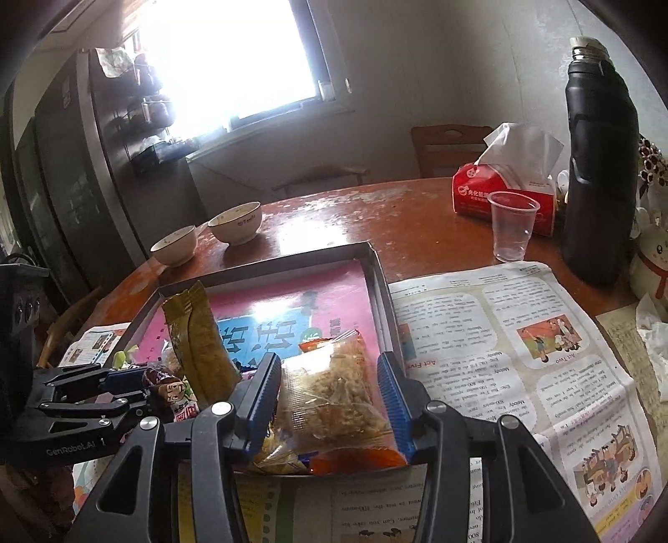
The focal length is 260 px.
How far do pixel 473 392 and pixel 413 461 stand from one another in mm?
114

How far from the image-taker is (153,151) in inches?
27.64

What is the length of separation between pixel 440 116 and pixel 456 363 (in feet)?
4.36

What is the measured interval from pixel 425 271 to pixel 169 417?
27.8cm

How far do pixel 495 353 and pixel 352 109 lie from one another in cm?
125.2

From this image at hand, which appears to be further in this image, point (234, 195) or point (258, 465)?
point (234, 195)

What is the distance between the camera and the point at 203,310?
11.1 centimetres

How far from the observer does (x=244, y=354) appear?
21.6 cm

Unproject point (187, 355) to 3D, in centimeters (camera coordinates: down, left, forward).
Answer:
(2.9, 6.6, 10.2)

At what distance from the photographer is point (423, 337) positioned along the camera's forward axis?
200mm

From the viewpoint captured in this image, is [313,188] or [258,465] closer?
[258,465]

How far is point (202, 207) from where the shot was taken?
1256 millimetres

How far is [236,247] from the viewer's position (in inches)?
18.70

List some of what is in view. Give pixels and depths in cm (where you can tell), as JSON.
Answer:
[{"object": "red tissue pack", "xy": [501, 184], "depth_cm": 29.8}, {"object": "plastic cup", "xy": [512, 230], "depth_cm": 23.0}, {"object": "black thermos", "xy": [597, 167]}, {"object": "gold packet", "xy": [201, 343], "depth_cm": 10.6}]

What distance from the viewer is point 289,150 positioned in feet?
3.73

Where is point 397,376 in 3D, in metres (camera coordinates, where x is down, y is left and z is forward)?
(0.034, -0.027, 0.098)

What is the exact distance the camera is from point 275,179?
1.22 meters
